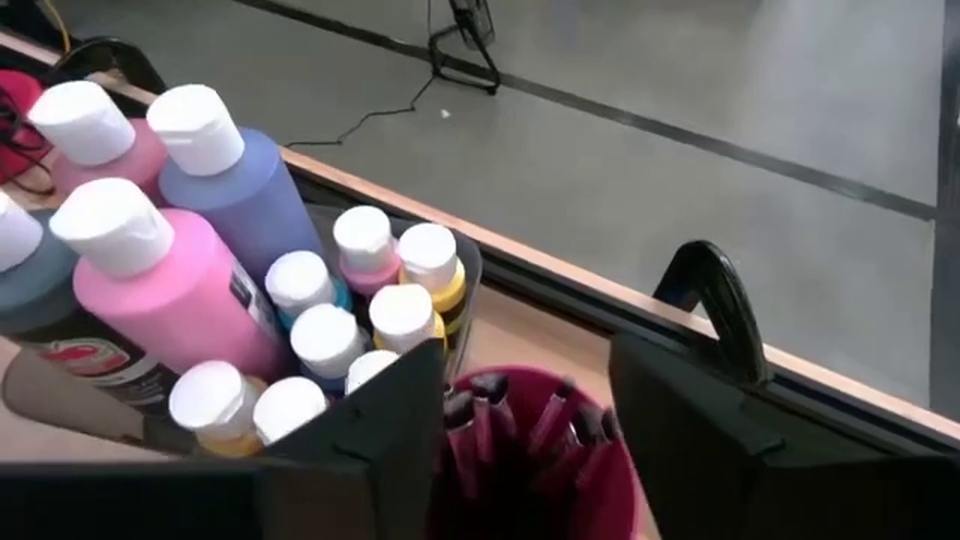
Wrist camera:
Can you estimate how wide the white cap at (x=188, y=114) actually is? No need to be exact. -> 26 mm.
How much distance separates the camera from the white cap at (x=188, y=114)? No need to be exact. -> 182 mm.
